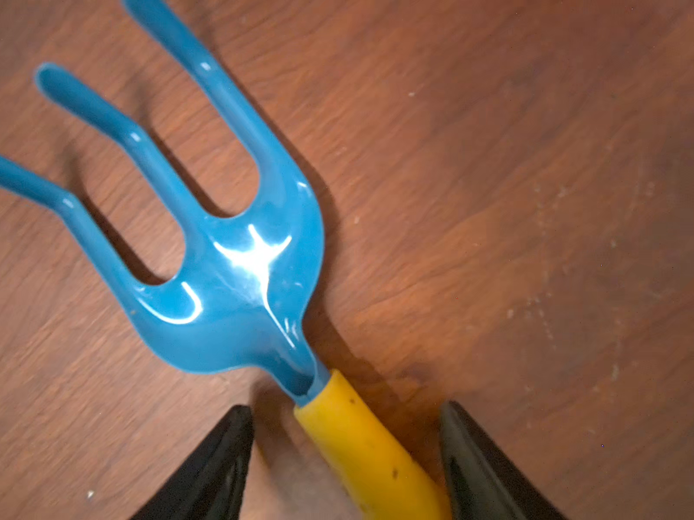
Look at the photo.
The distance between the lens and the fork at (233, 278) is 88mm.
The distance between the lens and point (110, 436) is 101mm.
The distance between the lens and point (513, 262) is 89mm.
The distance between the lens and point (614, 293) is 88mm.
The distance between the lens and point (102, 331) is 98mm.
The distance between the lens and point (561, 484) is 93mm.
